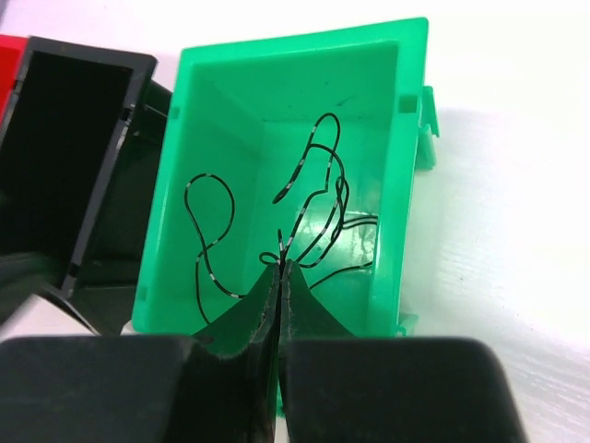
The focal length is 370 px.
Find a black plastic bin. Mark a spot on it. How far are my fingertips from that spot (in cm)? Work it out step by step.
Where the fingertips would meet: at (284, 271), depth ≈ 14.9 cm
Black plastic bin: at (83, 126), depth ≈ 27.8 cm
Forward = object depth - fingertip depth = 27.8 - 14.9 = 12.9 cm
Right of the fingertips ≈ -16.0 cm
Down from the fingertips ≈ -9.4 cm
Distance = √(forward² + right² + down²) = √(12.9² + (-16.0)² + (-9.4)²) = 22.6 cm
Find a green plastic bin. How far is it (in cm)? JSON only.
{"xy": [249, 99], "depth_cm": 20.6}
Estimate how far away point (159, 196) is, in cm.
17.4
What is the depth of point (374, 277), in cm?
12.9
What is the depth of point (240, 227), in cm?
22.4
